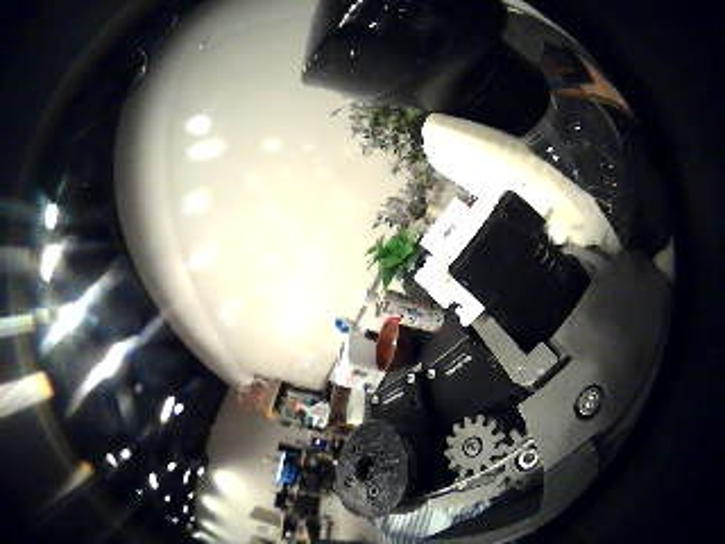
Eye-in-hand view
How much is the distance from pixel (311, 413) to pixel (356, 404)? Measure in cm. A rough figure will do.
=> 44
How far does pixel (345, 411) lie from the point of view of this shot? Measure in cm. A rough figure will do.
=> 116
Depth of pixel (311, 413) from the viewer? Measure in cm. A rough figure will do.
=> 110
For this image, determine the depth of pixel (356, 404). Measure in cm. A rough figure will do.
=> 101
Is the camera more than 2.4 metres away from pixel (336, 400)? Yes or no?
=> no
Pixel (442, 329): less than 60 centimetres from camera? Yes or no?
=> yes
